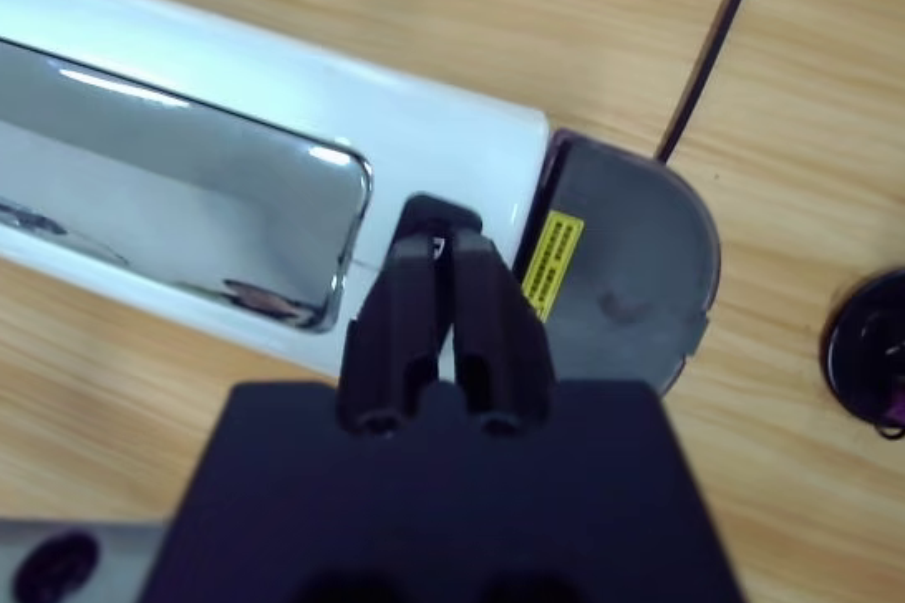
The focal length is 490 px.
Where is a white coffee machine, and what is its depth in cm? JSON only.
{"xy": [314, 163], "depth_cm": 12.6}
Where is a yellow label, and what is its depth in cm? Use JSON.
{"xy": [552, 265], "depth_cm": 17.5}
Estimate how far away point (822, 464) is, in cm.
34.7
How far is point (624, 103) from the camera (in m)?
0.320
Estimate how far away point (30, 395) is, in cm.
41.7
